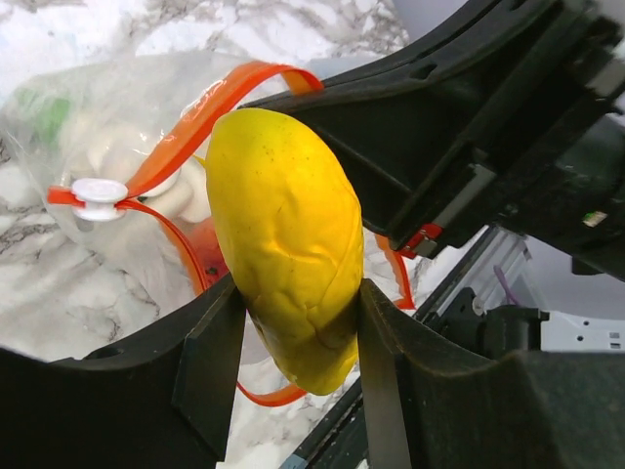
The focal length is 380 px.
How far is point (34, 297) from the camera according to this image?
290 millimetres

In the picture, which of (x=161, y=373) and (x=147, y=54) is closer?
(x=161, y=373)

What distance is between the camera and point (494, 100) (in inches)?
4.83

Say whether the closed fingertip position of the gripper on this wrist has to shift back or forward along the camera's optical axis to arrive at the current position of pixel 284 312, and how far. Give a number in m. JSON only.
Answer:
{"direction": "back", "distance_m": 0.031}

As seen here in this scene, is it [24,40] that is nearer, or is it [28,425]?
[28,425]

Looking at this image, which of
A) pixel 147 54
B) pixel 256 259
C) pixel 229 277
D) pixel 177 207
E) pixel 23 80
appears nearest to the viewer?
pixel 256 259

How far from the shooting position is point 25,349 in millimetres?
282

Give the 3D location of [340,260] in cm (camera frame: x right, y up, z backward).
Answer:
(0.8, -0.6, -11.6)

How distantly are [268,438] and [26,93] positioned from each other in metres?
0.38

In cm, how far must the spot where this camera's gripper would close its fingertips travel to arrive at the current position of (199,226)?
17.2

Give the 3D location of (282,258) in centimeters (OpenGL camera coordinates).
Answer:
(-0.9, -0.5, -10.9)

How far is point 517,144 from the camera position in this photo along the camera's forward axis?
0.429 ft

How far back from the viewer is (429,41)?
5.55 inches

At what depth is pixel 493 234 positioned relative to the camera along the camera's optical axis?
691 millimetres

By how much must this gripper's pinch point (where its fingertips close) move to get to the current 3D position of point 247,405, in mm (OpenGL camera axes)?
(-60, -144, -223)

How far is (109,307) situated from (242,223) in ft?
0.88

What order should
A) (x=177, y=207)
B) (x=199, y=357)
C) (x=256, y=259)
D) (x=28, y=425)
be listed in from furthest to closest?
(x=177, y=207), (x=256, y=259), (x=199, y=357), (x=28, y=425)

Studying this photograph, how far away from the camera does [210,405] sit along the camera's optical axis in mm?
98

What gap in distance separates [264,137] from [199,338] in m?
0.05

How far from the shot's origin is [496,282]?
666 millimetres

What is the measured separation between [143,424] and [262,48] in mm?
479

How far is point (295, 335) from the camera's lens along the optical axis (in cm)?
12.4

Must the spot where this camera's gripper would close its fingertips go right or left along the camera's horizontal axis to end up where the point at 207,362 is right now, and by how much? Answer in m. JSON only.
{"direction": "left", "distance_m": 0.020}

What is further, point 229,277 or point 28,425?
point 229,277

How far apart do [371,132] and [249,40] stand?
14.78 inches

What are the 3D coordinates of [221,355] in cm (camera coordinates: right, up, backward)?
(-2.7, -3.3, -10.8)

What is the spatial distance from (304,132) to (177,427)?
0.07 m
